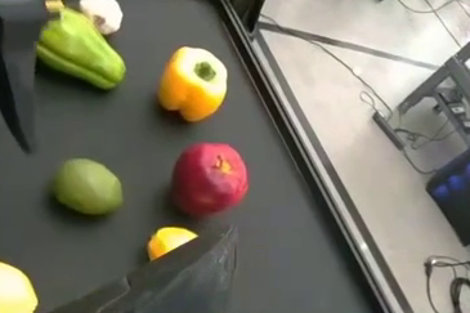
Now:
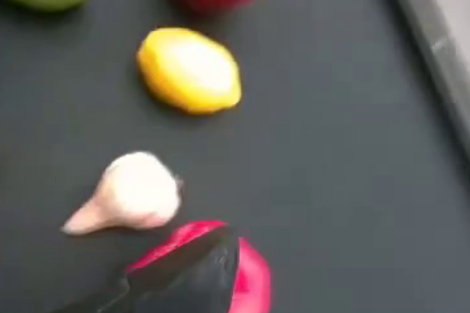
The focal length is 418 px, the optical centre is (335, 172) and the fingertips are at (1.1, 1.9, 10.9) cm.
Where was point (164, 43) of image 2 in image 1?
[169, 236]
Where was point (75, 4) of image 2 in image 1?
[111, 210]
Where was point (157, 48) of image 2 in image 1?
[165, 240]
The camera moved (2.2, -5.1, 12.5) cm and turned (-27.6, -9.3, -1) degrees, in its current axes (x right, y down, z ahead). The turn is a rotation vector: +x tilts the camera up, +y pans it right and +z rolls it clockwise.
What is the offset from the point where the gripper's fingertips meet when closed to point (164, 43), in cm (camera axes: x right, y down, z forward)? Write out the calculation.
In image 1: (169, 236)
Lens distortion: small
With the camera's turn undone = (169, 236) rotated by (27.6, 9.3, 1) degrees = (240, 28)
Disparity in x = 240 - 164 = 76 px
Pixels from centre = 240 - 335 = -95 px
Depth = (focal length * move right - pixels from centre * move ahead) / disparity = (418 * 2.2 - (-95) * 12.5) / 76 = (919.6 - (-1187.5)) / 76 = 2107.1 / 76 = 27.7 cm
Right of the camera: about -11.5 cm
Down from the camera: about -8.7 cm
From the fingertips = (right, down, depth) - fingertips = (-11.5, -8.7, 27.7) - (1.1, 1.9, 10.9) = (-12.6, -10.6, 16.8) cm
Would closing now pinch that exact spot? no
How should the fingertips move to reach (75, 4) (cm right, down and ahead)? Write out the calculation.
In image 1: (111, 210)
Lens distortion: small
With the camera's turn undone = (111, 210) rotated by (27.6, 9.3, 1) degrees = (181, 1)
Disparity in x = 181 - 75 = 106 px
Pixels from centre = 181 - 335 = -154 px
Depth = (focal length * move right - pixels from centre * move ahead) / disparity = (418 * 2.2 - (-154) * 12.5) / 106 = (919.6 - (-1925)) / 106 = 2844.6 / 106 = 26.8 cm
Right of the camera: about -16.9 cm
Down from the camera: about -10.9 cm
From the fingertips = (right, down, depth) - fingertips = (-16.9, -10.9, 26.8) - (1.1, 1.9, 10.9) = (-18.0, -12.8, 15.9) cm
Would closing now pinch that exact spot? no
